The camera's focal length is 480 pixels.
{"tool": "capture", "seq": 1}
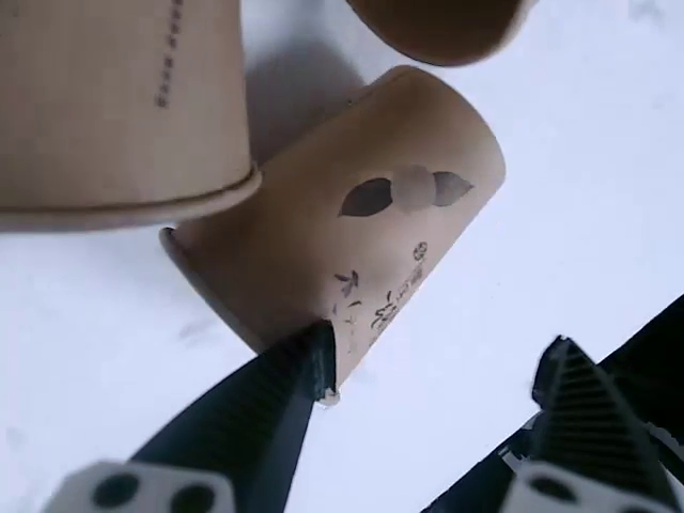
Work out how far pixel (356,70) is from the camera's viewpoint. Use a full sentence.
In camera coordinates, pixel (356,70) has a depth of 18.2cm.
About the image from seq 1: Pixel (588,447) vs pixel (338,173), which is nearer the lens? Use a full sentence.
Of the two, pixel (588,447) and pixel (338,173), the one nearest the camera is pixel (588,447).
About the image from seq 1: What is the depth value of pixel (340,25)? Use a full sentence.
The camera is separated from pixel (340,25) by 16.8cm.
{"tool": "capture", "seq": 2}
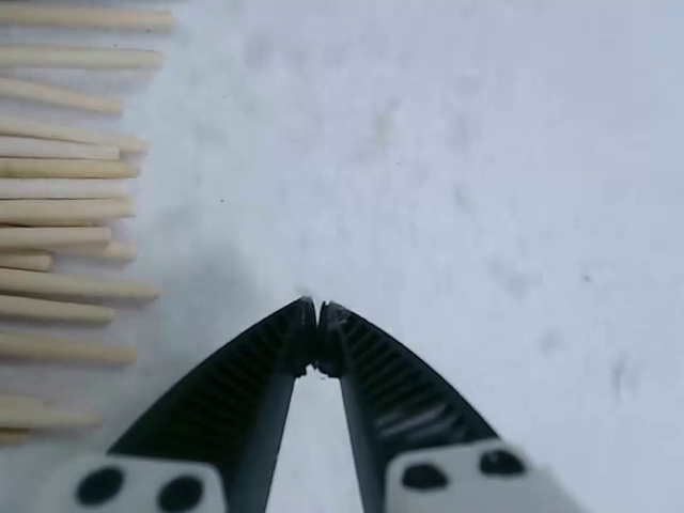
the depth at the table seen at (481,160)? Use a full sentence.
Relative to the camera, the table seen at (481,160) sits at a depth of 19.0cm.
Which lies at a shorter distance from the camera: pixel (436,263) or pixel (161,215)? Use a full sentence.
From the camera's viewpoint, the closer of pixel (436,263) and pixel (161,215) is pixel (161,215).
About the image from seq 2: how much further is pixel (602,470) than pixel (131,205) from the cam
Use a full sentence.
Subtracting the depth of pixel (131,205) from that of pixel (602,470) gives 3.1cm.
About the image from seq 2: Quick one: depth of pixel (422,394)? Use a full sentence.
From the lens, pixel (422,394) is about 9.6cm away.
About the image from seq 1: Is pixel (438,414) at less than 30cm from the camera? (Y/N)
N
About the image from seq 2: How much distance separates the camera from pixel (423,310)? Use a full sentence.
The camera sees pixel (423,310) at a depth of 17.0cm.
